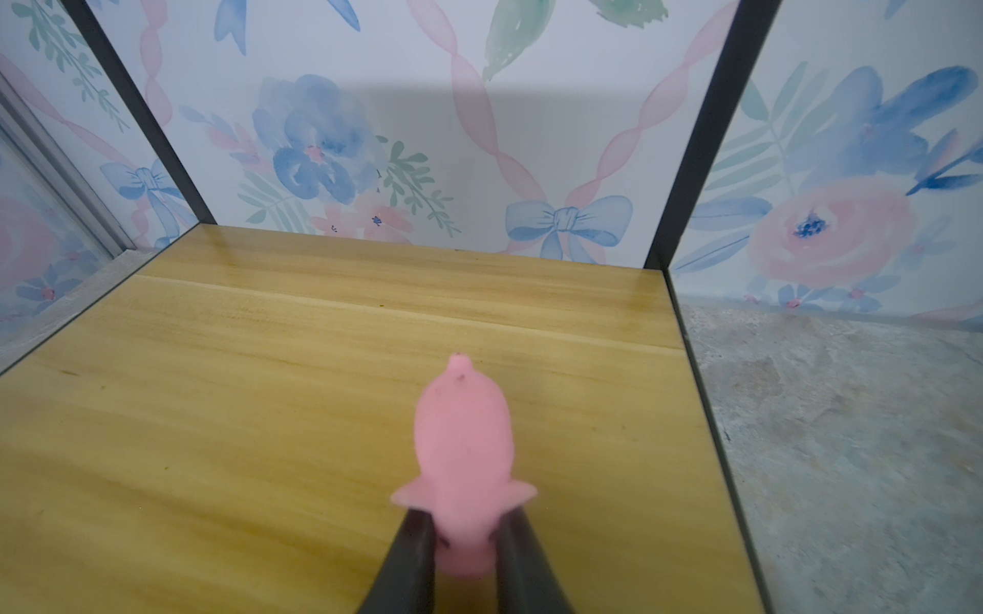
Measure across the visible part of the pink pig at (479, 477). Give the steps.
Actual size: about 3.0 cm
Endpoints: (414, 441), (524, 502)
Apparent size = sqrt((524 - 414)^2 + (502 - 441)^2) = 126 px
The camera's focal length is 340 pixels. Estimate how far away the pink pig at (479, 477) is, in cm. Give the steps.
Distance = focal length * actual size / apparent size = 340 * 3.0 / 126 = 8.1 cm
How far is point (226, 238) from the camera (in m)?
0.220
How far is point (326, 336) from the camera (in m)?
0.159
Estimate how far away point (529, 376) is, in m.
0.140
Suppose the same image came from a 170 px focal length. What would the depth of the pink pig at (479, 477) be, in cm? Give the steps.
Distance = focal length * actual size / apparent size = 170 * 3.0 / 126 = 4.0 cm
